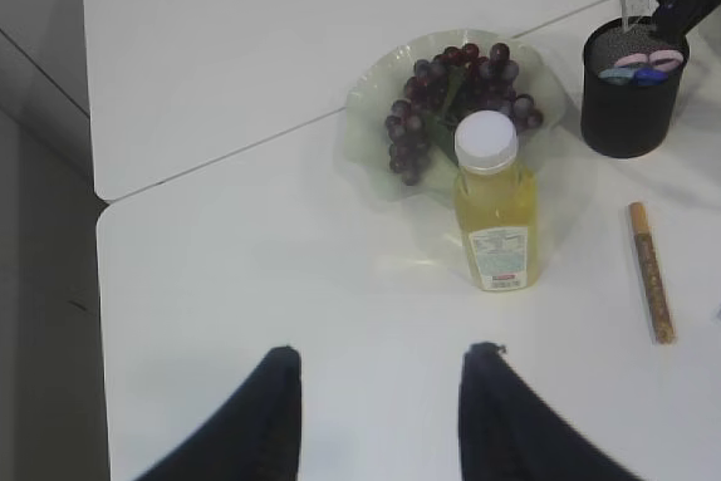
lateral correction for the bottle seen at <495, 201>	Right
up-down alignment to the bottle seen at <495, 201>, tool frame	Down by 2.7 in
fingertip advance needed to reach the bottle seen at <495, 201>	12.4 in
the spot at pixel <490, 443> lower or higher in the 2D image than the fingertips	Lower
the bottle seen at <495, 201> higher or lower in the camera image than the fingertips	Higher
